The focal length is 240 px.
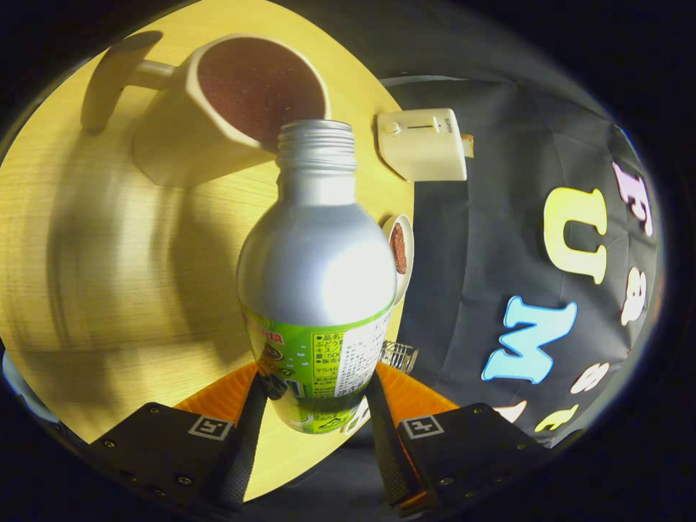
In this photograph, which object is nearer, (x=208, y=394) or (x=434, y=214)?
(x=208, y=394)

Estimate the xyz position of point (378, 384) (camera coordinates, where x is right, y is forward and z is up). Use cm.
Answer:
(1.8, 11.1, -7.6)

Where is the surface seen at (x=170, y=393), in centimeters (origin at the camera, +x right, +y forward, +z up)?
(-15.2, 13.2, -13.4)

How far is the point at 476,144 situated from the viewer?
2.083 feet

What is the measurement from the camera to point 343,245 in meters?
0.073

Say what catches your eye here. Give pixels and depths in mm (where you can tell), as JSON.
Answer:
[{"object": "small round coaster", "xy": [399, 250], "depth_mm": 501}, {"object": "cream cup", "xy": [224, 109]}, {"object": "wooden table", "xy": [101, 275]}, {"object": "silver metal bottle", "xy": [317, 268], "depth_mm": 69}]

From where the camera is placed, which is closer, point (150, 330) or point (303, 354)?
point (303, 354)

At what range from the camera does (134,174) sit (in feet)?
0.365

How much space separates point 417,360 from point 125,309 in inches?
31.86

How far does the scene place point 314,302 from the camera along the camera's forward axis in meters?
0.069

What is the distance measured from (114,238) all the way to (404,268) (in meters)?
0.529

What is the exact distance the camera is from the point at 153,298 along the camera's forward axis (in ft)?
0.437

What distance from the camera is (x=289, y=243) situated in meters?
0.070

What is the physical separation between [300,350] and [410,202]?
0.615 metres

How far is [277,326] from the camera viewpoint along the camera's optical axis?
7.3cm

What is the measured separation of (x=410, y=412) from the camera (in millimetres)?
81

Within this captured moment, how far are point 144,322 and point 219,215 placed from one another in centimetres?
12.2

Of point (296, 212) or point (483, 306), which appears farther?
point (483, 306)
